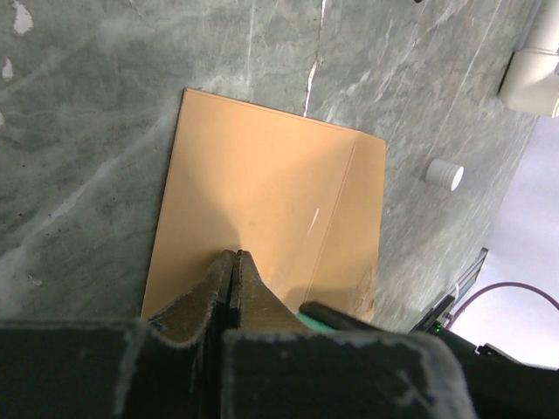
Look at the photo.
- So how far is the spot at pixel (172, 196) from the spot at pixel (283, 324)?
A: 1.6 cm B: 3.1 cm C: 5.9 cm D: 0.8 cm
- C: 5.9 cm
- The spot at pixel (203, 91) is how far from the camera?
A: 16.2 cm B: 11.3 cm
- B: 11.3 cm
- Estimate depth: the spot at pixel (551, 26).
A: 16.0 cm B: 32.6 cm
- B: 32.6 cm
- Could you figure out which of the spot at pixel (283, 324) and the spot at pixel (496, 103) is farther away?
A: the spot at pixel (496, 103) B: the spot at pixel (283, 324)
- A: the spot at pixel (496, 103)
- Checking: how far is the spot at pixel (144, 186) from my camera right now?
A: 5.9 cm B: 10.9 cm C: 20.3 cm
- B: 10.9 cm
